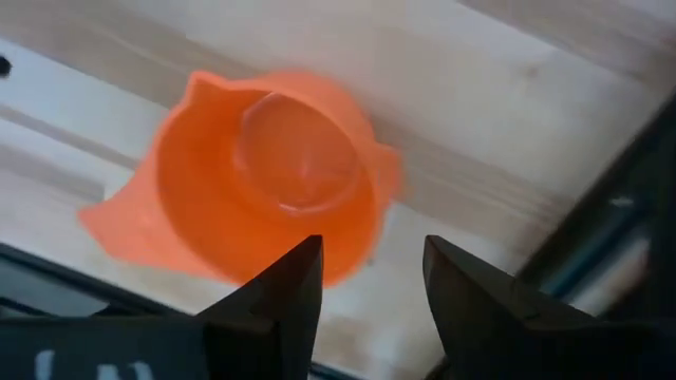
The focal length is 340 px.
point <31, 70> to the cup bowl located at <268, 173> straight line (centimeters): 12
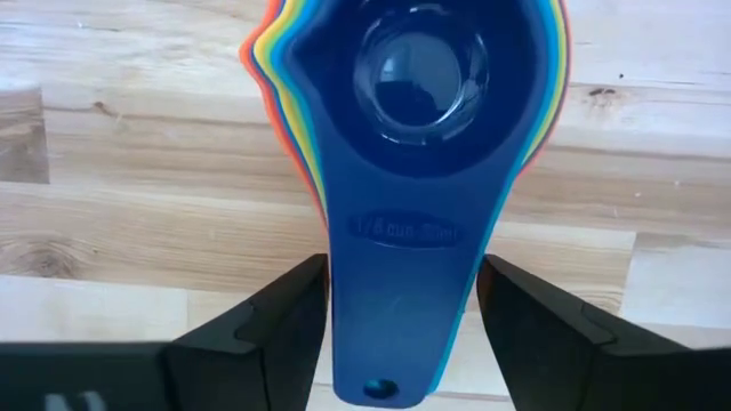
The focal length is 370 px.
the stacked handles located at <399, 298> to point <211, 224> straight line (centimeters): 11
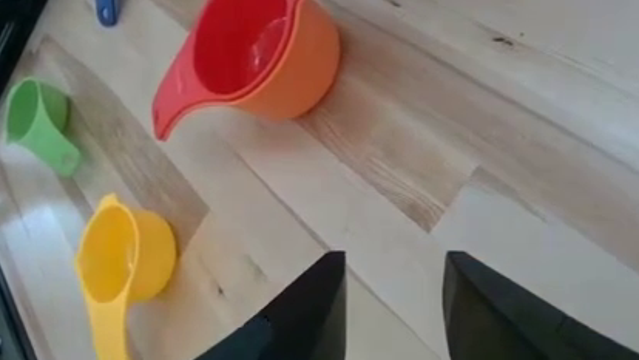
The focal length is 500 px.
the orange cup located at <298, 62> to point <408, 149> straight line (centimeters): 8
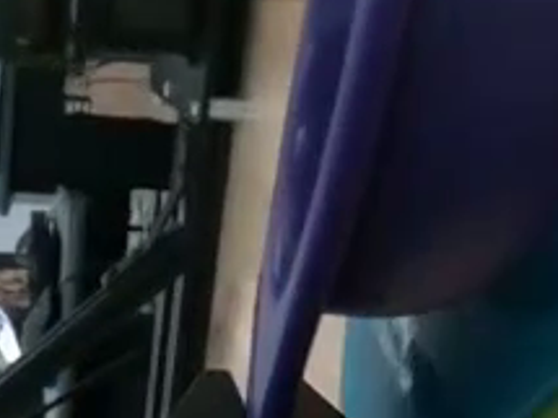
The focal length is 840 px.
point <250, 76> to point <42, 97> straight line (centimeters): 47
